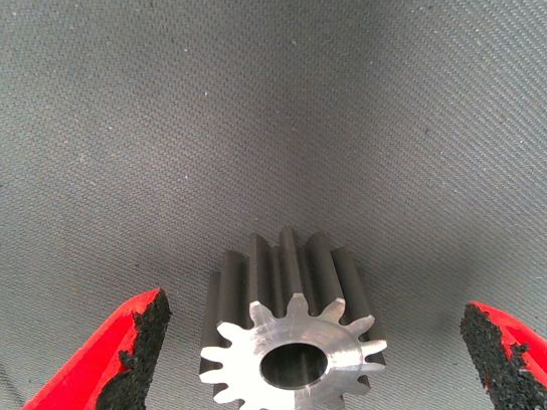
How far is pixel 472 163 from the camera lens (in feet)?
0.300

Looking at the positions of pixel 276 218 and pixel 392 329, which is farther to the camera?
pixel 392 329

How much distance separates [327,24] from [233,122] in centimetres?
2.7

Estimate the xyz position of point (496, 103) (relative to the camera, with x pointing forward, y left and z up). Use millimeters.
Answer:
(85, -49, 22)

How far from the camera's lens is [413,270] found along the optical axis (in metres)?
0.106

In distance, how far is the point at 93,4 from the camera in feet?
0.235

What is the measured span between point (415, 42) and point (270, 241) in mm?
55

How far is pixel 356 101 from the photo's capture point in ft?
0.273

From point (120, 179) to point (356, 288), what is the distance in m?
0.058

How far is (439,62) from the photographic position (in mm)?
80

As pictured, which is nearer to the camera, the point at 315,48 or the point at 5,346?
the point at 315,48

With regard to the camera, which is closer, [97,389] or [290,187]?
[97,389]

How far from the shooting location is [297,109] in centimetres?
8.3

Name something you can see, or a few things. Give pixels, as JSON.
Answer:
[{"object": "toothed steel gear", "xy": [292, 350]}]

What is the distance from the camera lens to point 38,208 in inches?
3.57

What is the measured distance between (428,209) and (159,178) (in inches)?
2.58

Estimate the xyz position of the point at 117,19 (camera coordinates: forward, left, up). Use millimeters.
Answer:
(73, 29, 34)

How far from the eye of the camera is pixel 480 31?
0.255 ft
